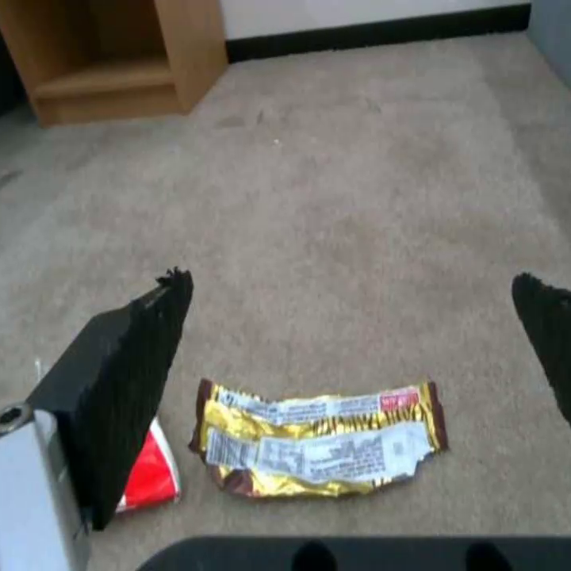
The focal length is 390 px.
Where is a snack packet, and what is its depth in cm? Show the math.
Position in the image: (331, 445)
Edges: (193, 438), (446, 440)
Size in the image = sqrt((446 - 193)^2 + (440 - 438)^2) = 253 px
True size: about 20.4 cm
Distance = focal length * true size / size in the image = 390 * 20.4 / 253 = 31.4 cm
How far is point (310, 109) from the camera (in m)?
0.849
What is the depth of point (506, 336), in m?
0.381
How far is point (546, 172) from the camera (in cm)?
56.5
